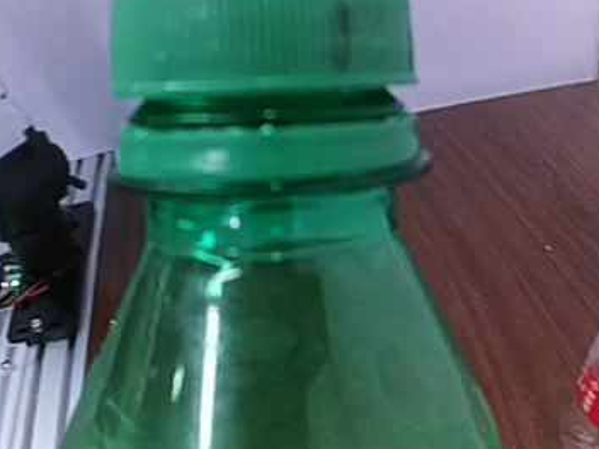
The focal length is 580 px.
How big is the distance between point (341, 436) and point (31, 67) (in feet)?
2.206

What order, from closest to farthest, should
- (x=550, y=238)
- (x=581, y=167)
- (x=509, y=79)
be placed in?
1. (x=550, y=238)
2. (x=581, y=167)
3. (x=509, y=79)

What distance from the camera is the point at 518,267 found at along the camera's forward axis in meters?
0.470

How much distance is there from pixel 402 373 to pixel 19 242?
1.638 ft

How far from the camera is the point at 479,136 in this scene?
0.634 metres

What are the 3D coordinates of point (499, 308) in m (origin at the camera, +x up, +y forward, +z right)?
(-0.066, 0.438, 0.159)

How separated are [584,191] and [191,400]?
1.864 feet

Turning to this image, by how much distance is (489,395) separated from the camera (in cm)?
37.8

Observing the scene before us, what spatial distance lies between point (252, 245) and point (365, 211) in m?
0.013

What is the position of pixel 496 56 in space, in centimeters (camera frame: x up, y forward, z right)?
(22.4, 72.7, 26.6)

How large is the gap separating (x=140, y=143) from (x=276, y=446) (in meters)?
0.034

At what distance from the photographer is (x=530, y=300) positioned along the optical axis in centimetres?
43.9

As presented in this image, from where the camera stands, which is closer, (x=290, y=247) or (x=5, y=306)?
(x=290, y=247)

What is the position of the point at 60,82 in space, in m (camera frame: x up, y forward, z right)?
(0.169, 0.629, -0.281)

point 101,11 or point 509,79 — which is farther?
point 509,79

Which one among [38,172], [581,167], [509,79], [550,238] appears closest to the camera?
[38,172]

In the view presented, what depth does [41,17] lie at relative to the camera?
1.904 feet

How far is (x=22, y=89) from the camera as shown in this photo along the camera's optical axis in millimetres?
626

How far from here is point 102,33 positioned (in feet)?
1.991

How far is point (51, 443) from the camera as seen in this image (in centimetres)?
38.3

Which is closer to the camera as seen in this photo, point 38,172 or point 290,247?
point 290,247

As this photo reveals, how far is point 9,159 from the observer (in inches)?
16.99

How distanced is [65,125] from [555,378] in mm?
599
